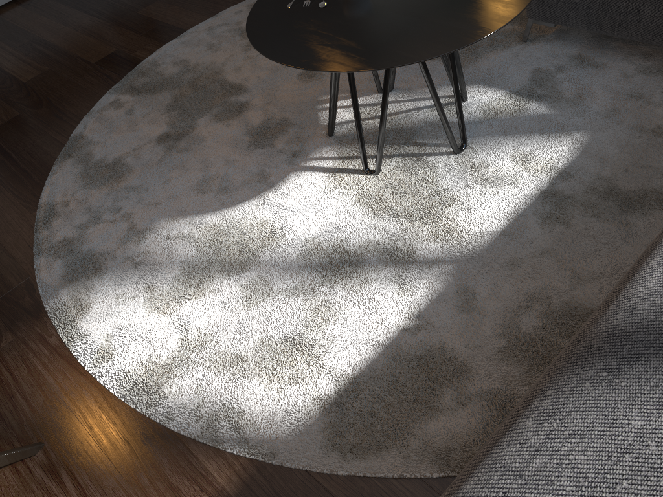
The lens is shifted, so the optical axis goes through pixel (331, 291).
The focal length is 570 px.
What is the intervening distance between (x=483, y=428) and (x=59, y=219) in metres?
1.64

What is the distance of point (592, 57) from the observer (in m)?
2.06

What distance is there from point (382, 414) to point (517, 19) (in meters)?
1.85

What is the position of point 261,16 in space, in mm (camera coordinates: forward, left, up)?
(1729, 210, 831)

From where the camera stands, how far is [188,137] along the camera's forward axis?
7.36ft

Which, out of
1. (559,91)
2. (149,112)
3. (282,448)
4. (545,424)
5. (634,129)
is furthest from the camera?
(149,112)

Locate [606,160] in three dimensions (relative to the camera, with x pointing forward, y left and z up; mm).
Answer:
(1711, -821, 393)

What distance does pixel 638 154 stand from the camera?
1.70 metres

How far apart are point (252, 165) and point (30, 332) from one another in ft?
2.96

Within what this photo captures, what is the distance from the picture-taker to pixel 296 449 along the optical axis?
130cm

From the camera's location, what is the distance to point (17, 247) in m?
2.01

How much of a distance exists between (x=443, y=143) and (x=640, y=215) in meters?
0.65

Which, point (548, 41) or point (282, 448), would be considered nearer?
point (282, 448)

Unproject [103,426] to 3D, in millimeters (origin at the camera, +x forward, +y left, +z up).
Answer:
(1456, 580, -342)

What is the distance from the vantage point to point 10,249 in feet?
6.61

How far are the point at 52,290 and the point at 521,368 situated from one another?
1426mm

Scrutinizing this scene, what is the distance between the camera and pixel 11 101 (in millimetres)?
2786

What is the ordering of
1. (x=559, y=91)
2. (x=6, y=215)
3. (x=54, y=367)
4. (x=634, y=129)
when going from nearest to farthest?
(x=54, y=367) < (x=634, y=129) < (x=559, y=91) < (x=6, y=215)

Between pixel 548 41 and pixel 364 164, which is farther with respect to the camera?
pixel 548 41

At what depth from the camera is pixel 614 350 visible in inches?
33.7

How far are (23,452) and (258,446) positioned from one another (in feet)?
1.95

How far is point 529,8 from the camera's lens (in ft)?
6.96
